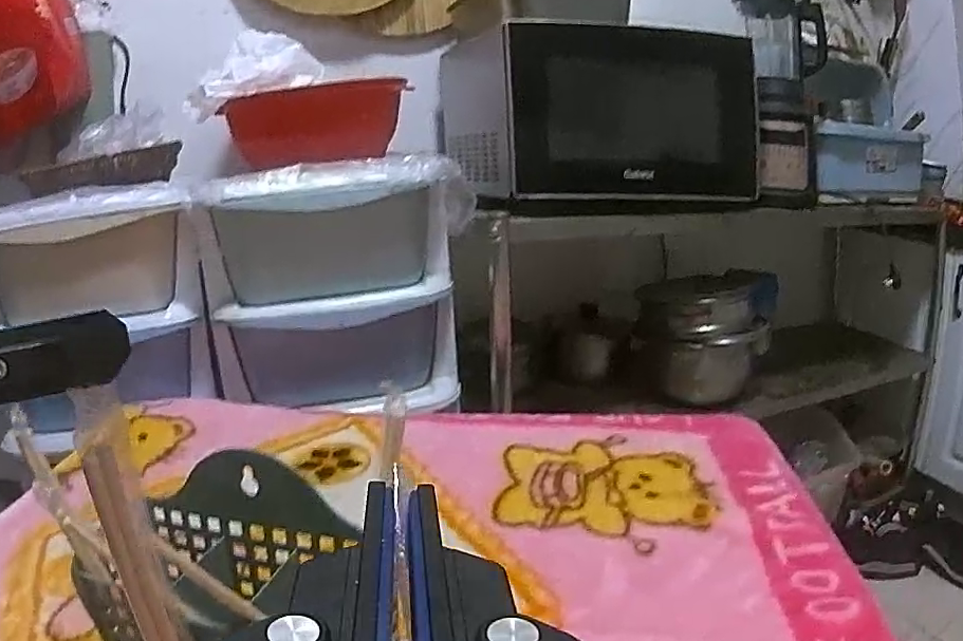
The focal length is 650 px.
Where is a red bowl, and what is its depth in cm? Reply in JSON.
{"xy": [343, 119], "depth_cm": 85.1}
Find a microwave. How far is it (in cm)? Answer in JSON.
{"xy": [566, 115], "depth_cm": 84.8}
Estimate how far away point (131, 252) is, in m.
0.839
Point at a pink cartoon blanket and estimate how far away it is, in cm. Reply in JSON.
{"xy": [666, 539], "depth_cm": 48.8}
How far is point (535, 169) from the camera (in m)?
0.869
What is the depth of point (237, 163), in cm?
112.1
